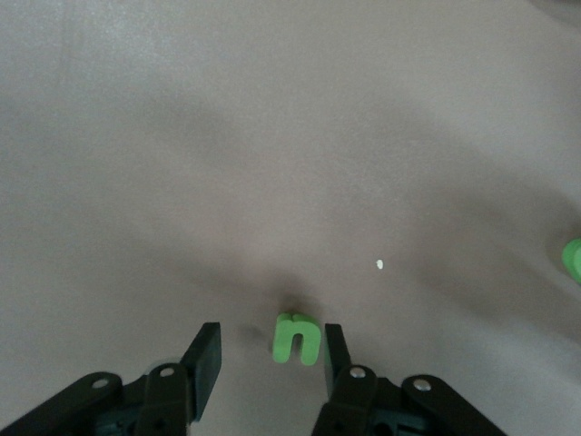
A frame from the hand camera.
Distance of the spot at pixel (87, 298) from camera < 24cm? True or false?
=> True
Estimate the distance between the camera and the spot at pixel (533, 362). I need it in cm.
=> 20.2cm
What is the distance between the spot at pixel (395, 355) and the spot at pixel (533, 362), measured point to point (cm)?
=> 8.4cm
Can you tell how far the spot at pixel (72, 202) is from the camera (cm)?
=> 16.0cm
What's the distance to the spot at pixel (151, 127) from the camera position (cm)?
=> 15.8cm
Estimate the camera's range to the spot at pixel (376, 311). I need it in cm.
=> 18.6cm
